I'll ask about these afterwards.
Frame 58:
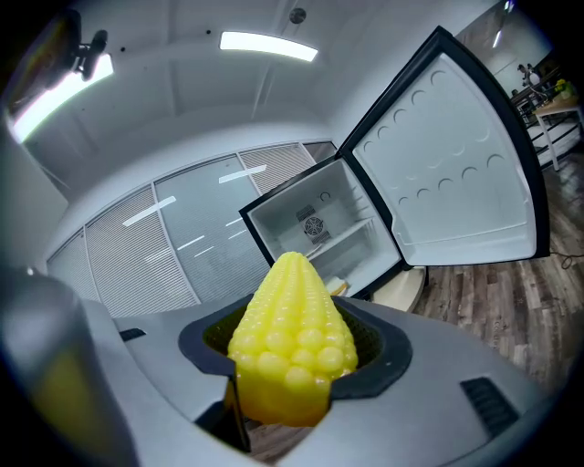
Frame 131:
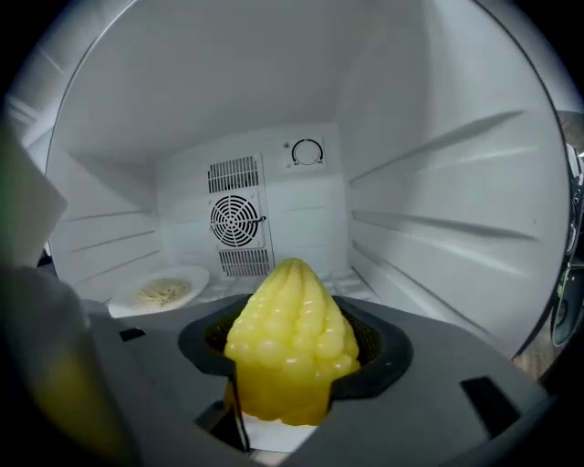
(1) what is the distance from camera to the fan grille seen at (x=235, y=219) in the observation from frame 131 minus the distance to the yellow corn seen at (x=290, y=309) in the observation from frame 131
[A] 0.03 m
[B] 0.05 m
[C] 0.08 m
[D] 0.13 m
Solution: [D]
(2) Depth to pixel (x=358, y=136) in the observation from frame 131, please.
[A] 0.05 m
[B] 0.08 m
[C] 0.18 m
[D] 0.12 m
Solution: [D]
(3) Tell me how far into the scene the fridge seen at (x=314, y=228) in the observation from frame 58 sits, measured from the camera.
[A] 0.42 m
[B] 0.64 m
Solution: [B]
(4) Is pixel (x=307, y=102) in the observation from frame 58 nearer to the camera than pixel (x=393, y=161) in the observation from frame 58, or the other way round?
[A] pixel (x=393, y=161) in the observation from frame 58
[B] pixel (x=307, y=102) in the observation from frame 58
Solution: [A]
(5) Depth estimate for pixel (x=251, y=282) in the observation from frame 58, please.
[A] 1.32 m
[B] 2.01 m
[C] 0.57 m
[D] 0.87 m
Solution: [A]
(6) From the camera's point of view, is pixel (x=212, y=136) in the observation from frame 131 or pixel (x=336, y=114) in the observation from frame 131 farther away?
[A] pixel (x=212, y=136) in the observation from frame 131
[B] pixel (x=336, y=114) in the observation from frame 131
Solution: [A]
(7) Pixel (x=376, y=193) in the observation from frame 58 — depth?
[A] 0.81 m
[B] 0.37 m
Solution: [B]
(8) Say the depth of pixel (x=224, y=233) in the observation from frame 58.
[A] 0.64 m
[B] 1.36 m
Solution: [B]
